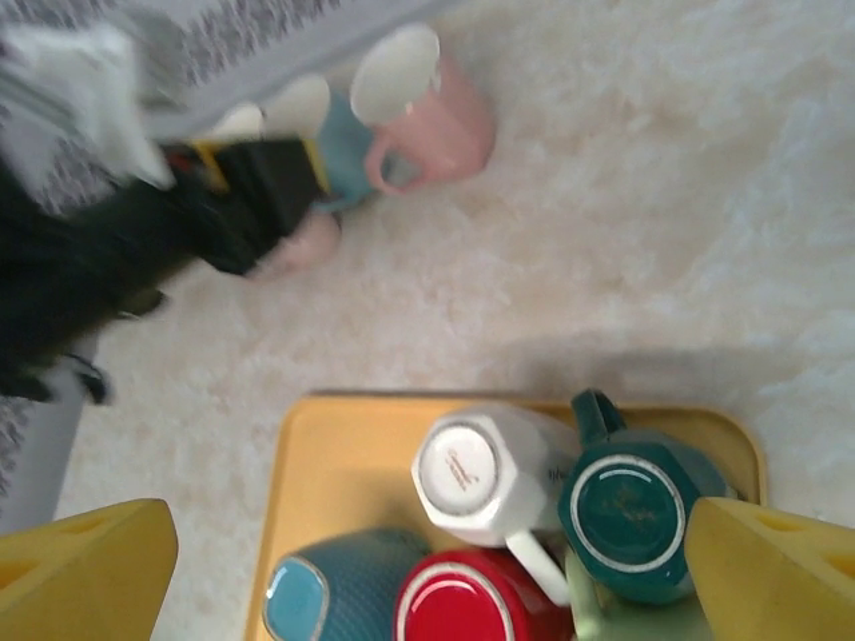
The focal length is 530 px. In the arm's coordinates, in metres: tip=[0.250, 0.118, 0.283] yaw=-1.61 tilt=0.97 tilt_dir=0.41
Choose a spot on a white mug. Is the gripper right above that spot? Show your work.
White mug: pixel (468, 470)
Where the gripper would land: (635, 532)
Gap right in the picture ≈ -0.078 m
Gap up in the picture ≈ 0.031 m
Picture right, in the arm's axes = (cos(yaw), sin(yaw)) = (cos(-1.61), sin(-1.61)) = (-0.039, -0.999)
Picture up, in the arm's axes = (-sin(yaw), cos(yaw)) = (0.999, -0.039)
Move = gap right * picture right + gap up * picture up = -0.078 * (-0.039, -0.999) + 0.031 * (0.999, -0.039) = (0.034, 0.077) m
New position = tip + move = (0.250, 0.118) + (0.034, 0.077) = (0.284, 0.195) m
Distance to move = sqrt(0.034^2 + 0.077^2) = 0.084 m
Lined up (within 0.02 m)? 0.084 >= 0.02, so no
